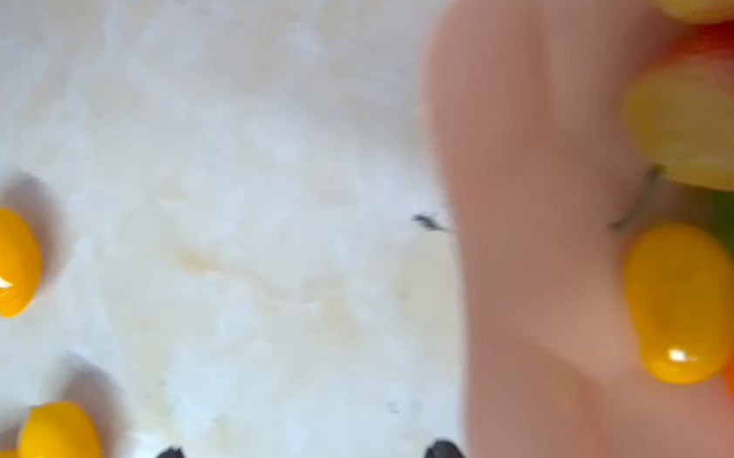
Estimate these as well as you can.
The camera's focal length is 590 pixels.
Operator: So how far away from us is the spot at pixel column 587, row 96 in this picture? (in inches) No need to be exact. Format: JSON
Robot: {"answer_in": 7}
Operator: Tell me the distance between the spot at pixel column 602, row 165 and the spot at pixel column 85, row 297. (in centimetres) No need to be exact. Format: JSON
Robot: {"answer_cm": 19}
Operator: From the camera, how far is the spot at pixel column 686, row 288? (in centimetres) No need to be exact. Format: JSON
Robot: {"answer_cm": 17}
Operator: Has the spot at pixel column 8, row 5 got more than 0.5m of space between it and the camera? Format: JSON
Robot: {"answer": false}
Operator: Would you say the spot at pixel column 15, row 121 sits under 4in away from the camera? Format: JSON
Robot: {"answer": false}
